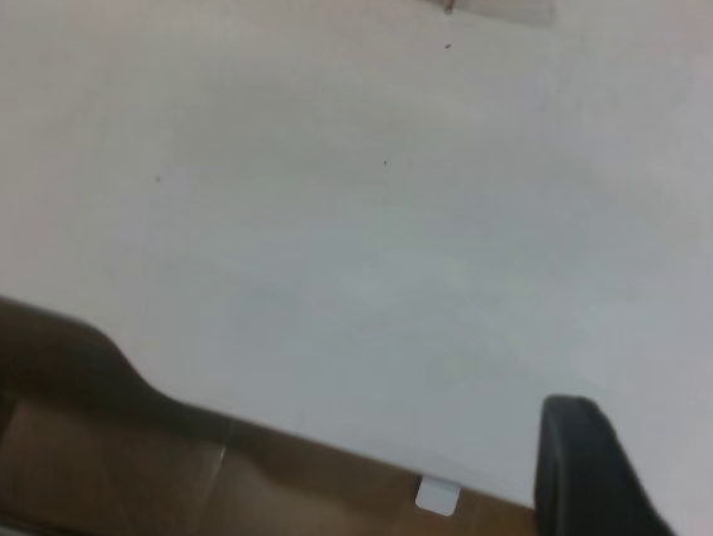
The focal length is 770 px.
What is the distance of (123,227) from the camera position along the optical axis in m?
0.418

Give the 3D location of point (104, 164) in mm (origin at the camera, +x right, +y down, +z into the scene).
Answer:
(-139, -58, 427)

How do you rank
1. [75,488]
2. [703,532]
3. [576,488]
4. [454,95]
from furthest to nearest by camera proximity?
[75,488]
[454,95]
[703,532]
[576,488]

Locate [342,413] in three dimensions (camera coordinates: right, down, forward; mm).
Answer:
(-7, 75, 396)

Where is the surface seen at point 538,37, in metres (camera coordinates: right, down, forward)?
(0.110, -0.140, 0.468)

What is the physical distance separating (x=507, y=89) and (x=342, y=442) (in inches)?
8.92

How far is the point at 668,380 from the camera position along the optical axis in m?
0.412

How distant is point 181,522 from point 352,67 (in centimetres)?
97.9

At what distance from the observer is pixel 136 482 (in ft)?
4.083

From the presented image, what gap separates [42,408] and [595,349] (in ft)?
3.531

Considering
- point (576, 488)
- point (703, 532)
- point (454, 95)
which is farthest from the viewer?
point (454, 95)

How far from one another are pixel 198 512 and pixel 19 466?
29.2cm

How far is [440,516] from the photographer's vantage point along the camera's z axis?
4.118 feet

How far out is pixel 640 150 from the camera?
1.478ft

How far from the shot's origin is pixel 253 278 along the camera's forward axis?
41.4 cm

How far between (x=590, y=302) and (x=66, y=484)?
3.465 feet

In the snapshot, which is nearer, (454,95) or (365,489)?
(454,95)

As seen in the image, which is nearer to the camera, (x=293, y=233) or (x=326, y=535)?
(x=293, y=233)

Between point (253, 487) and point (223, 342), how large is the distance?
0.914m

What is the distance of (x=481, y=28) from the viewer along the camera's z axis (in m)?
0.468

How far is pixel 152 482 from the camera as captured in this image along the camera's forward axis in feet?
4.089

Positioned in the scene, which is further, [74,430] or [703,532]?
[74,430]

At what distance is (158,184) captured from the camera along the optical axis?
1.397 feet
